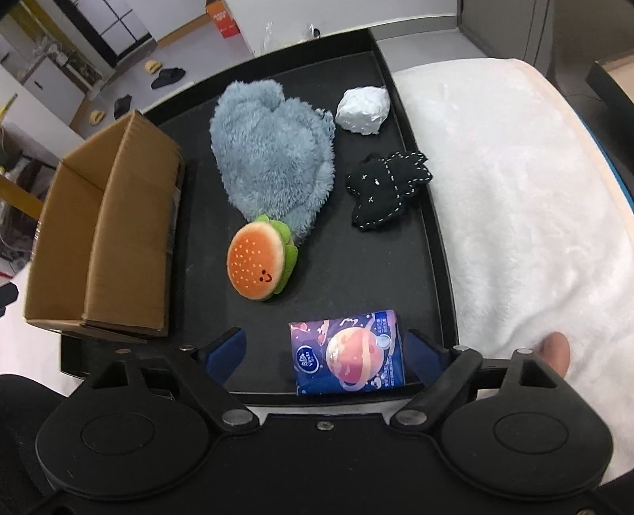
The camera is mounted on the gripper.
What's the depth of pixel (431, 355) in this frame?
A) 10 cm
B) 45 cm
C) 21 cm
D) 94 cm
A
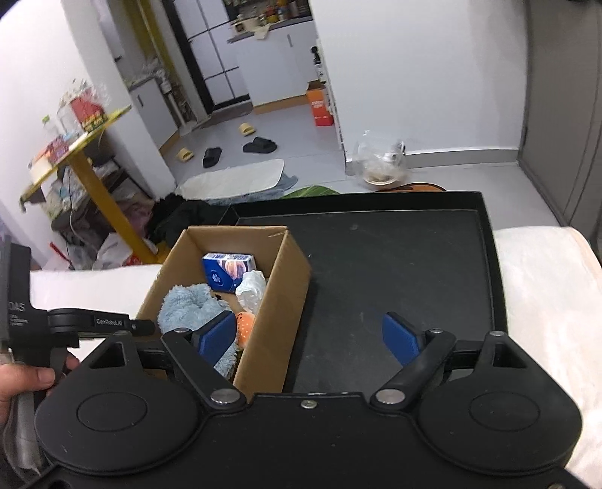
What's the depth of pixel (219, 175) in this frame?
A) 505 cm
B) 90 cm
C) 160 cm
D) 284 cm
C
